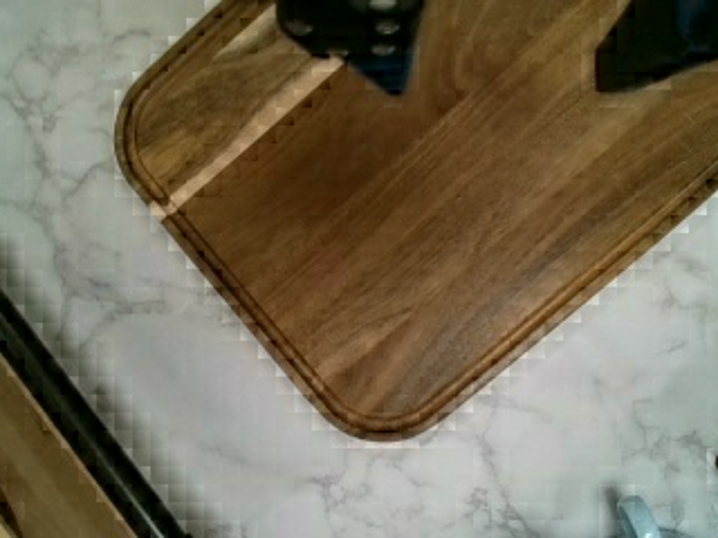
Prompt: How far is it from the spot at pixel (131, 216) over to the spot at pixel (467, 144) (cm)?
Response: Around 23.9 cm

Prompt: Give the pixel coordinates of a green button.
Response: No green button visible

